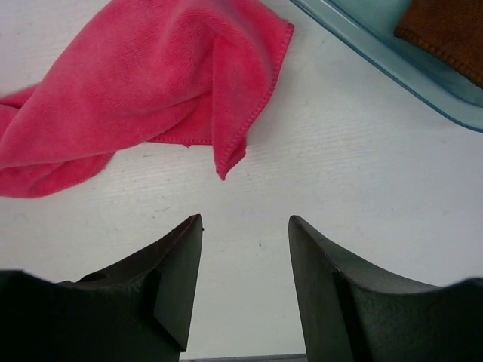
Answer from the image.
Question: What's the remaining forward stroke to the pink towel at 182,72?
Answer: about 12.1 centimeters

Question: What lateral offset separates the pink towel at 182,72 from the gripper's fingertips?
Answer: left by 4.7 centimeters

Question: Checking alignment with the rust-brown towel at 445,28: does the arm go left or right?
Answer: right

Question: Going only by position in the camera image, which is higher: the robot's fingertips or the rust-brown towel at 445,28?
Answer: the rust-brown towel at 445,28

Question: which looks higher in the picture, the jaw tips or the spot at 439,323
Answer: the jaw tips

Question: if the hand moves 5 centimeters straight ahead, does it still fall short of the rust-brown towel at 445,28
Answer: yes

